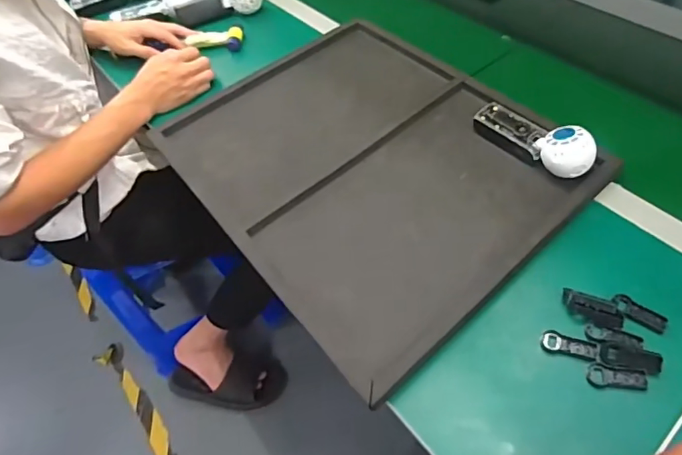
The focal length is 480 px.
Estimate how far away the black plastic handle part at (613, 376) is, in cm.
46.1
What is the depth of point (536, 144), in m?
0.594
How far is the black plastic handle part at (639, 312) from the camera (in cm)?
49.6
